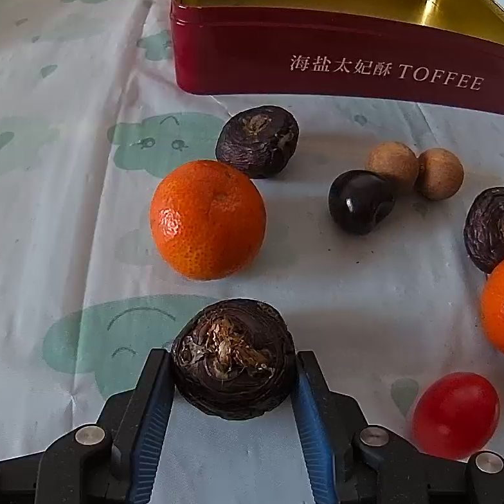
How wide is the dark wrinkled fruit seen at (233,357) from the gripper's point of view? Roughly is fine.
It measures about 3 centimetres.

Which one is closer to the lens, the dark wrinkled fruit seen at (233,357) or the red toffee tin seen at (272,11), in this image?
That would be the dark wrinkled fruit.

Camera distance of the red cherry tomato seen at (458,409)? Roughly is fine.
10 centimetres.

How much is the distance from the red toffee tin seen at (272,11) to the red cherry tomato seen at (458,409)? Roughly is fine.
About 17 centimetres.

